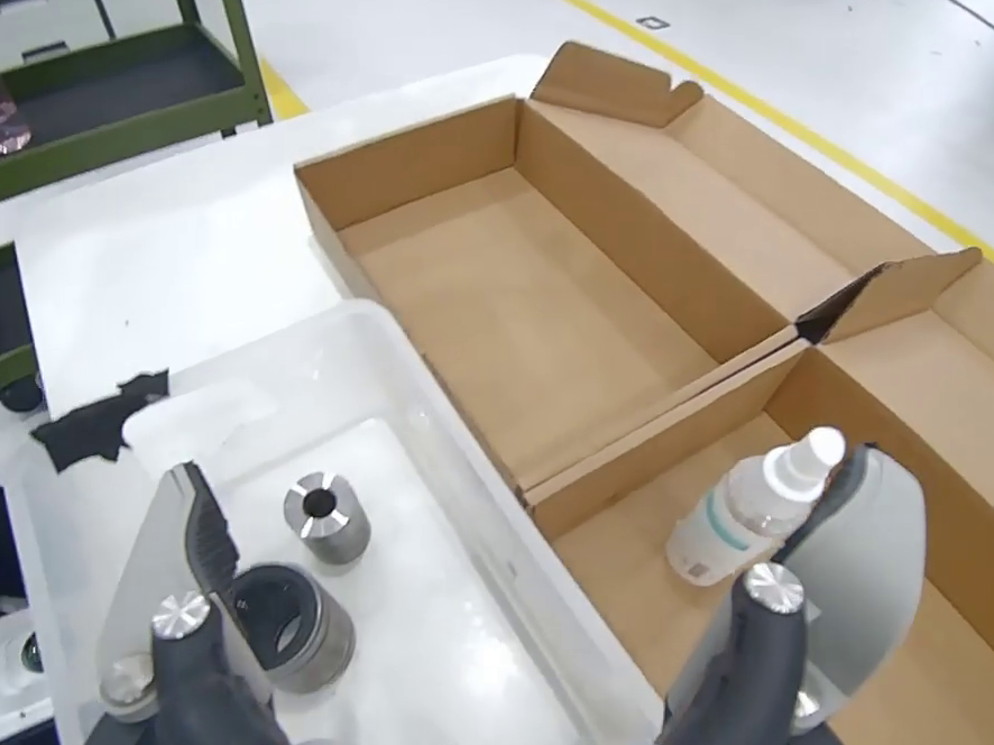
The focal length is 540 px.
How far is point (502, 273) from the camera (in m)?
0.439
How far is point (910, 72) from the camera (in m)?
2.035
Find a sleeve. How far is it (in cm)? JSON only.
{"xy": [327, 525], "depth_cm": 28.0}
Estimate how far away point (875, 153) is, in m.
1.693
